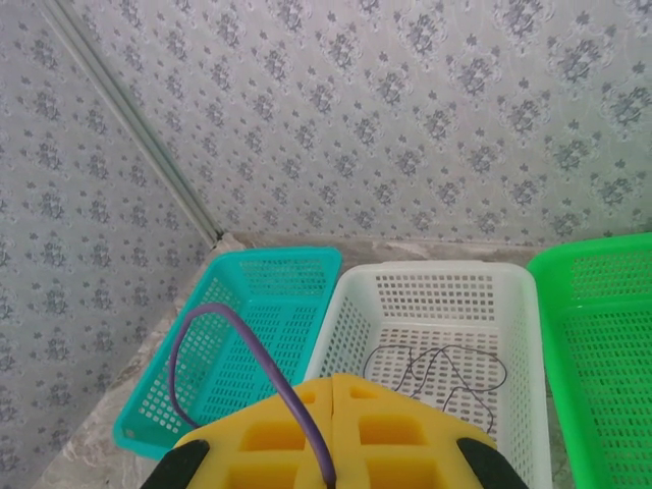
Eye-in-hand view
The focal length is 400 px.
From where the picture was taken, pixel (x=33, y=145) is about 0.669 m away.
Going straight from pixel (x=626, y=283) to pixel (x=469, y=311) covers 0.202 m.
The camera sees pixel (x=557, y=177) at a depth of 0.572 m.
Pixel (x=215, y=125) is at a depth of 0.763 m.
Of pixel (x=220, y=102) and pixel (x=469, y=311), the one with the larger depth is pixel (x=220, y=102).
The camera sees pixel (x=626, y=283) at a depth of 0.520 m.
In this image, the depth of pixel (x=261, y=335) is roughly 0.708 m.
